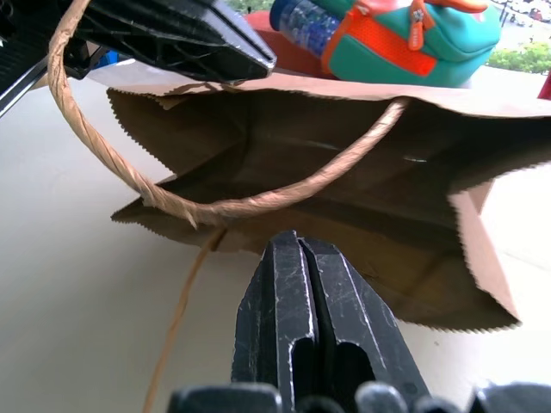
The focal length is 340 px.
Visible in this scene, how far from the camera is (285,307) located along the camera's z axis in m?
0.06

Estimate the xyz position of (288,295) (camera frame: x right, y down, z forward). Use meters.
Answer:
(0.003, 0.017, 0.065)

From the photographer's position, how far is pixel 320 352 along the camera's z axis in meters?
0.06

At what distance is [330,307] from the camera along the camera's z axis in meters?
0.06

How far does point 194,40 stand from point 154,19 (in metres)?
0.01

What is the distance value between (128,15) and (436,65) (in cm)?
34.8

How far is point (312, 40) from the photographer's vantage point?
1.329ft

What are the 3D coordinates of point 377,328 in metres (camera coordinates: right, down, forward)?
(0.019, 0.022, 0.061)

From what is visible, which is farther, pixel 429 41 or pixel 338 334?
pixel 429 41

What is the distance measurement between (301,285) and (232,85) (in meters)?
0.11

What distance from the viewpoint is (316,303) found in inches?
2.60

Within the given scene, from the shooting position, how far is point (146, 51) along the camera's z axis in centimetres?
12.9

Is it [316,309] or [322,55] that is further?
[322,55]

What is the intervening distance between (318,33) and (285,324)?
413 millimetres

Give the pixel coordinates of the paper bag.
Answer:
(344, 197)

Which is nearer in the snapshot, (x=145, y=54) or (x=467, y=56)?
(x=145, y=54)

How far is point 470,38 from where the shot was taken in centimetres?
36.9

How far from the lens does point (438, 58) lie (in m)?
0.36
